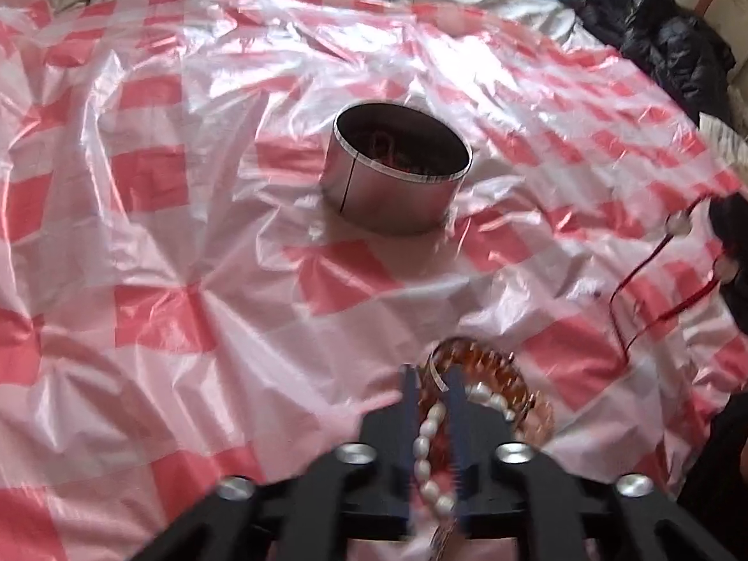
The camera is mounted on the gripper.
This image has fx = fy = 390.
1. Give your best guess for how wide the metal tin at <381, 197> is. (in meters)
Around 0.09 meters
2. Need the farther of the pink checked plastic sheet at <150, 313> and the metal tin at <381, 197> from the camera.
The metal tin
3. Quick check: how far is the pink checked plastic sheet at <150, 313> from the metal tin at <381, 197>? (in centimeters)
Around 15 centimeters
